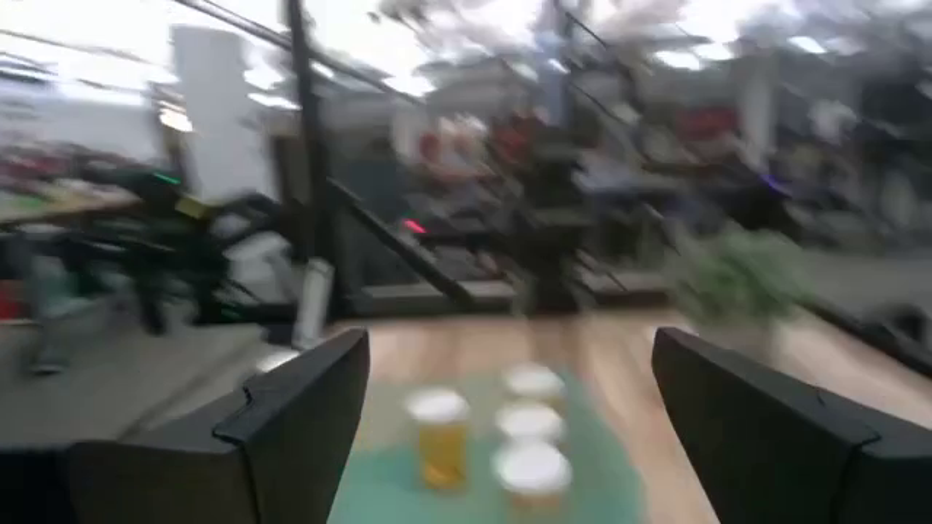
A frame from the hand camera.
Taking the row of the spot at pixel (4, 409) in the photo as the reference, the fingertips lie above it.
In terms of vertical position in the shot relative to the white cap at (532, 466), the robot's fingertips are further up.
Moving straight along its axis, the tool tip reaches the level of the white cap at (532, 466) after 132 mm.
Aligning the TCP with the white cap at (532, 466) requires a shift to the right.
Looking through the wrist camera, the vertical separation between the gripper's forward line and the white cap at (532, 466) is 162 mm down.
